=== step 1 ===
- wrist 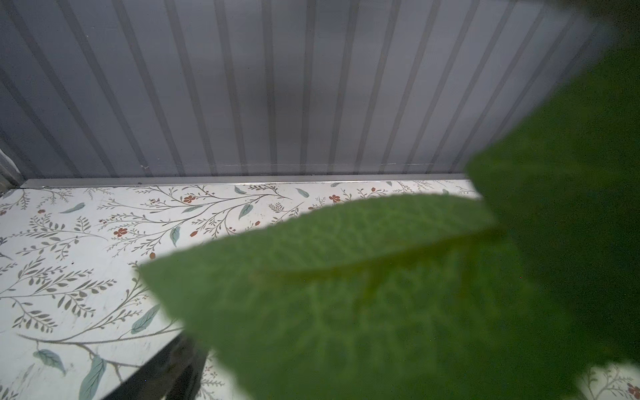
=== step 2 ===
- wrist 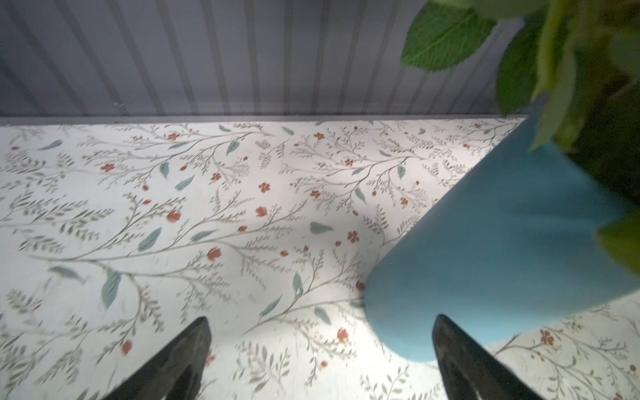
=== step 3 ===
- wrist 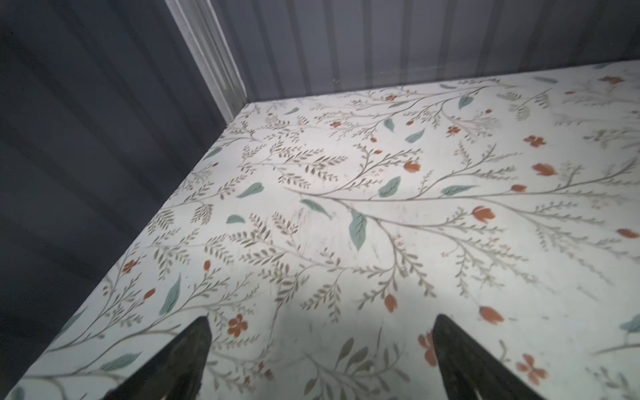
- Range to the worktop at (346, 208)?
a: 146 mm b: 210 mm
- b: 210 mm
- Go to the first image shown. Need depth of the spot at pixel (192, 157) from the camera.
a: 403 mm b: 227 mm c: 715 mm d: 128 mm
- a: 403 mm
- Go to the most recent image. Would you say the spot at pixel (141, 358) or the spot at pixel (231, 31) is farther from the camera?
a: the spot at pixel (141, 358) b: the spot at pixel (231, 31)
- b: the spot at pixel (231, 31)
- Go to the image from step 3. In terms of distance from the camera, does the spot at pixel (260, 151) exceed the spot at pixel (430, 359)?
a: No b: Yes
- b: Yes
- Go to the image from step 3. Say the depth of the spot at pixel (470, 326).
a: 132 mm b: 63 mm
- a: 132 mm
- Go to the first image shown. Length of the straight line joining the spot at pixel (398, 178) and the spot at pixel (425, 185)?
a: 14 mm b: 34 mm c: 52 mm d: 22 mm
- c: 52 mm
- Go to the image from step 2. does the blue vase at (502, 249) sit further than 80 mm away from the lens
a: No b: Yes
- b: Yes
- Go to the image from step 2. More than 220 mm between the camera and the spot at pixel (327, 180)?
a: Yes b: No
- a: Yes
